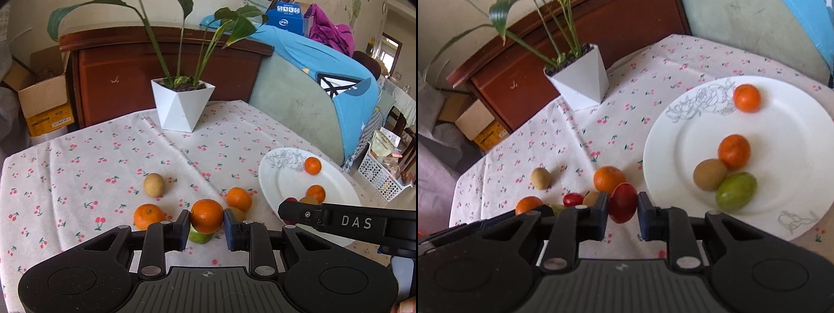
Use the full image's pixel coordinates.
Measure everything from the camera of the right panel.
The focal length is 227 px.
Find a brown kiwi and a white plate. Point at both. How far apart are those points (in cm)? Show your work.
Brown kiwi: pixel (710, 174), depth ≈ 17.2 cm
White plate: pixel (806, 134), depth ≈ 16.9 cm
Offset across the image ≈ 11.7 cm
Depth offset = 17.2 - 16.9 = 0.3 cm
Total distance = √(offset across the image² + depth offset²) = √(11.7² + 0.3²) = 11.7 cm
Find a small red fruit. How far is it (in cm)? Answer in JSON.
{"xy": [572, 199], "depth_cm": 23.0}
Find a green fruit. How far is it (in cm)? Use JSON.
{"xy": [736, 192], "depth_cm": 15.1}
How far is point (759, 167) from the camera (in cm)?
17.8
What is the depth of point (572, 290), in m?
0.046
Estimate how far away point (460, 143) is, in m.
0.496
